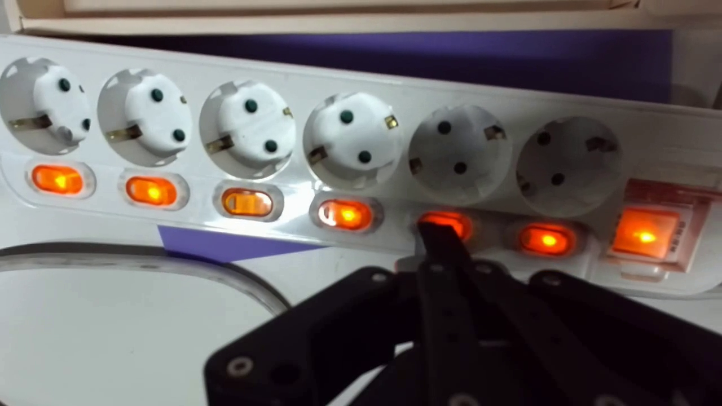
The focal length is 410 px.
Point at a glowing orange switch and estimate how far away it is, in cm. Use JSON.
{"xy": [457, 220], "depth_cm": 17.1}
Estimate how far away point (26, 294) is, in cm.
23.9
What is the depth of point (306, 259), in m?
0.22
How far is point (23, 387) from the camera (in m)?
0.26
